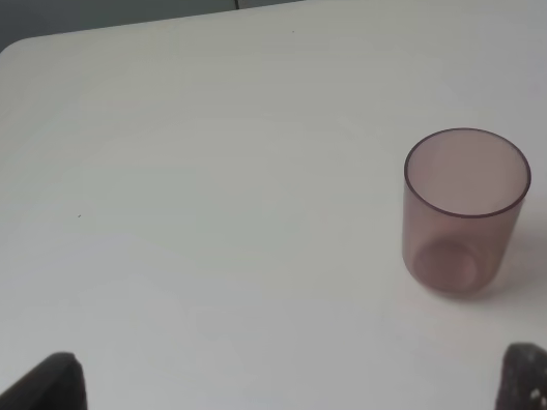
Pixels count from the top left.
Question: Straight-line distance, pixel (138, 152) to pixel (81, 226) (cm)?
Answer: Around 8.8 centimetres.

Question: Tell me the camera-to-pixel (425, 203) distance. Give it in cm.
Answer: Around 36.1 centimetres.

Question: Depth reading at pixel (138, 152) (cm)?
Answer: Roughly 54.9 centimetres.

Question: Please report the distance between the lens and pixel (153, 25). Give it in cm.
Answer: The depth is 68.3 centimetres.

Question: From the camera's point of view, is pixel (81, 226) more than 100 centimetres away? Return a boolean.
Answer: False

